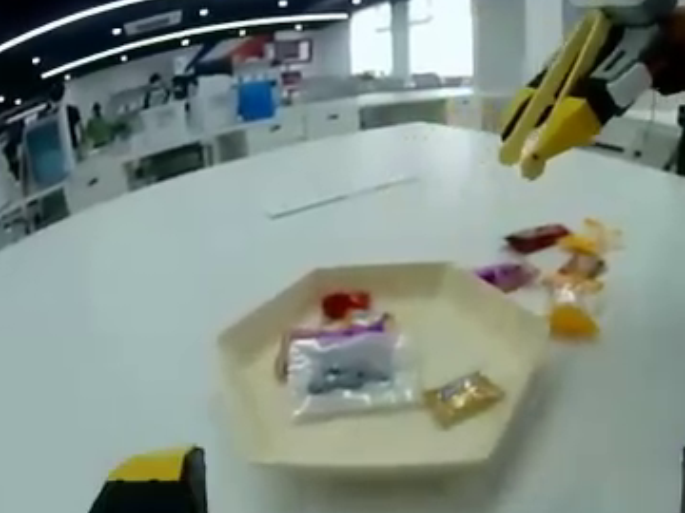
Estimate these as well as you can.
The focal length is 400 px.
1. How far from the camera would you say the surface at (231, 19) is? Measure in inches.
Approximately 217.6 in.
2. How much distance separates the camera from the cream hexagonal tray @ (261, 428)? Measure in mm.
Close to 216 mm.
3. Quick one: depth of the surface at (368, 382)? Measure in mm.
Around 234 mm.
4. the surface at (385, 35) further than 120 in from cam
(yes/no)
Yes.
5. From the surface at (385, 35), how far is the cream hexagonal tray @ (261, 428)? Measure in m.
I'd say 6.426 m.
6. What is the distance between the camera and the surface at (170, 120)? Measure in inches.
Close to 86.1 in.
